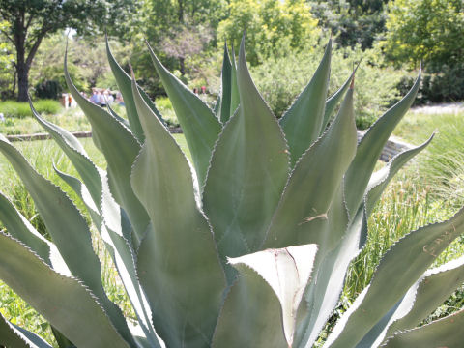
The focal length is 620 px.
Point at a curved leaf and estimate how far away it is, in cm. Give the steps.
Position in the image: (115, 158)
Edge pixels: (65, 55), (142, 237)
Apparent size = sqrt((142 - 65)^2 + (237 - 55)^2) = 198 px
Real size ≈ 64.3 cm
Distance from the camera = focal length * real size / apparent size = 620 * 64.3 / 198 = 201.3 cm
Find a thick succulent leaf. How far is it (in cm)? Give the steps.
Position in the image: (246, 173)
Edge pixels: (230, 281), (244, 47)
Apparent size = sqrt((244 - 230)^2 + (281 - 47)^2) = 234 px
Real size ≈ 75.8 cm
Distance from the camera = focal length * real size / apparent size = 620 * 75.8 / 234 = 200.8 cm
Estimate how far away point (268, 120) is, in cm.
198.7
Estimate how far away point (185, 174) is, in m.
1.969
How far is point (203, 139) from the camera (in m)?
2.073
